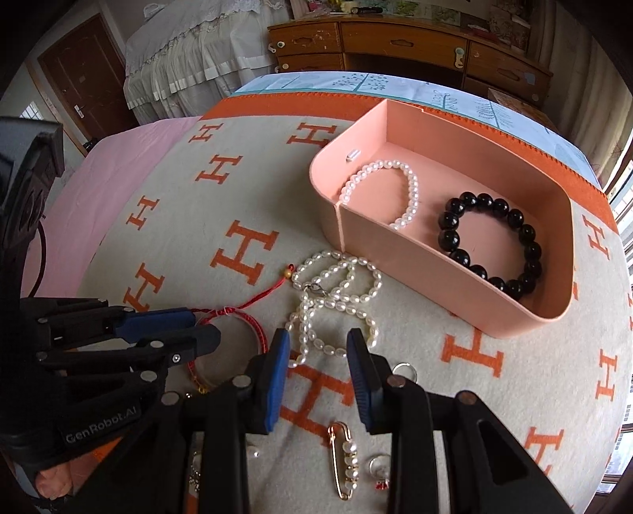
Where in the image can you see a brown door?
[85, 75]

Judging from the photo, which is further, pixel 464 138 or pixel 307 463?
pixel 464 138

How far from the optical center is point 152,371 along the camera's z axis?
75 millimetres

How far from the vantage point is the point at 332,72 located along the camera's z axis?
0.323 m

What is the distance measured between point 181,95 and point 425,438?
1.705 metres

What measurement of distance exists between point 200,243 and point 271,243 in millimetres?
66

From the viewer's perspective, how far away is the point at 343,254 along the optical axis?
15.8 cm

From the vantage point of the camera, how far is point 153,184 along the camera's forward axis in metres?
0.249

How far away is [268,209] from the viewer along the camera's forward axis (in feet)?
0.617

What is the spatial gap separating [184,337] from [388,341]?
115 millimetres

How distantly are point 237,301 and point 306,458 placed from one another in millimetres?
110

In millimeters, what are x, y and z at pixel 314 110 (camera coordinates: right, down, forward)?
(-4, -201, 252)

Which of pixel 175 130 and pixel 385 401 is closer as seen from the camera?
pixel 385 401

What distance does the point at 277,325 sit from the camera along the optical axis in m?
0.146

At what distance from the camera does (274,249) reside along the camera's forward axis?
17.0 centimetres

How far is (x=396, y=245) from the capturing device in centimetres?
11.5

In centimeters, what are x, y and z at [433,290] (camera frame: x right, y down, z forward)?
(6.5, 1.0, 12.6)
